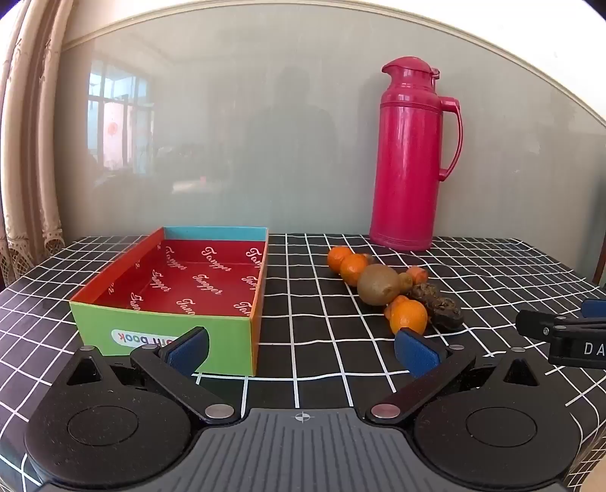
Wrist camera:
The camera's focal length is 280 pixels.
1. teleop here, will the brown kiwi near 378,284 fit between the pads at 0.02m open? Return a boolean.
False
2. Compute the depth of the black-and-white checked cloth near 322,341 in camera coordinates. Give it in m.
It's about 0.262m away.
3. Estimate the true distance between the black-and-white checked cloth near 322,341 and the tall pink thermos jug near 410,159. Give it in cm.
About 37.8cm.
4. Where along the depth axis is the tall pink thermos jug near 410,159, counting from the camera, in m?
Its depth is about 0.467m.
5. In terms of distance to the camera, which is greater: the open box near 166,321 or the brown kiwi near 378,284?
The brown kiwi is deeper.
